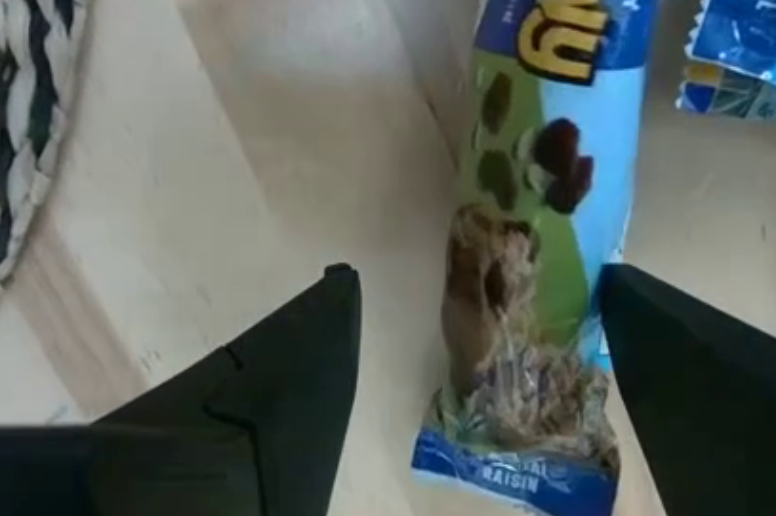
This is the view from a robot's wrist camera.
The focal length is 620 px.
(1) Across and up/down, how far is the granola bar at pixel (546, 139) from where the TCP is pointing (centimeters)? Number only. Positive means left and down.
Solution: (-0.5, -3.2)
